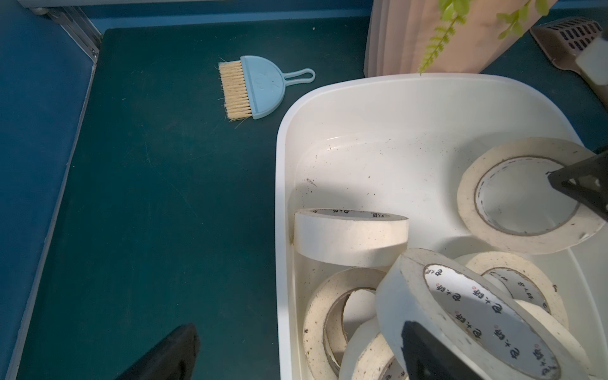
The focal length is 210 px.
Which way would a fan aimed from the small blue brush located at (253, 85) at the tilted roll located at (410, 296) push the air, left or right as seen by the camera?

right

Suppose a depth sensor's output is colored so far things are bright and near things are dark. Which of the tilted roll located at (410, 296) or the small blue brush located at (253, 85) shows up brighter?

the small blue brush

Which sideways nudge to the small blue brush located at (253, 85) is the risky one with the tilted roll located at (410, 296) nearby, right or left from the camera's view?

right

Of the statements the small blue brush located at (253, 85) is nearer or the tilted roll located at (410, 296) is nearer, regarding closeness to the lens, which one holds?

the tilted roll is nearer

